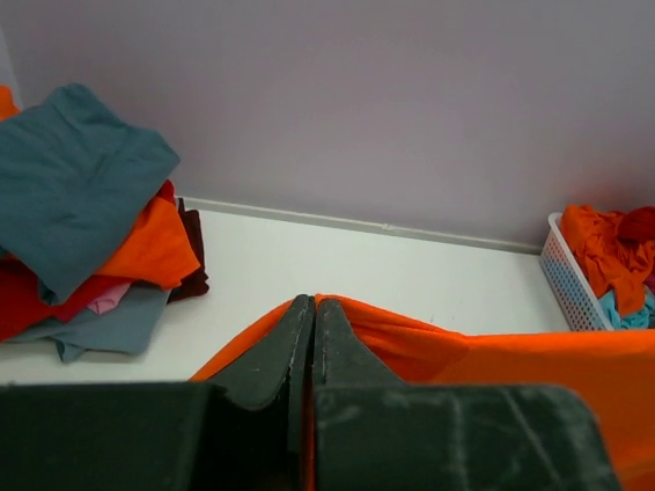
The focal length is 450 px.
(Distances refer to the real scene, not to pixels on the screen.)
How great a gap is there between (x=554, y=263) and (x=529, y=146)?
0.824ft

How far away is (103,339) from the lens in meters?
0.562

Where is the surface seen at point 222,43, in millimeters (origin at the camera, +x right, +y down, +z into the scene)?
(-142, -274, 620)

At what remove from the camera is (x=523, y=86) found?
0.690 metres

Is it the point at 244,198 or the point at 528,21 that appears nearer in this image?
the point at 528,21

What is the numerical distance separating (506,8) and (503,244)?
49.1 cm

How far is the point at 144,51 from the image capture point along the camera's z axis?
0.624 m

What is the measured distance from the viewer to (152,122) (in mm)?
707

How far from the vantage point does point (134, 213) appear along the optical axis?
0.545 metres

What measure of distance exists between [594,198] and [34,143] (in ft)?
3.064

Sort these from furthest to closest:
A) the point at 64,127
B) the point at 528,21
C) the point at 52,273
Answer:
the point at 528,21, the point at 64,127, the point at 52,273

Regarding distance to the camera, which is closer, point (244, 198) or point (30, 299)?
point (30, 299)

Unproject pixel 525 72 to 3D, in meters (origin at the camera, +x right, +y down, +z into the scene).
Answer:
(0.297, -0.259, 0.674)

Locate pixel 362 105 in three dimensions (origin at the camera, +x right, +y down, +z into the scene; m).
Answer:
(0.055, -0.215, 0.704)

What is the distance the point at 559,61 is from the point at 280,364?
0.736 meters

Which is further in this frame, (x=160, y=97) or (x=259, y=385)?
(x=160, y=97)

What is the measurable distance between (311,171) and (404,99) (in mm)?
201

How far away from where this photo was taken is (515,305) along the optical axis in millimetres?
845

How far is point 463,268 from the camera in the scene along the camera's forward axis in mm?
878

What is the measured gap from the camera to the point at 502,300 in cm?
84.5

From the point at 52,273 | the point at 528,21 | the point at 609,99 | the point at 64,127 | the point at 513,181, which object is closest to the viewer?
the point at 52,273

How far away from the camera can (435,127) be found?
29.16 inches

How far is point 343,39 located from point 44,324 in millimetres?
530
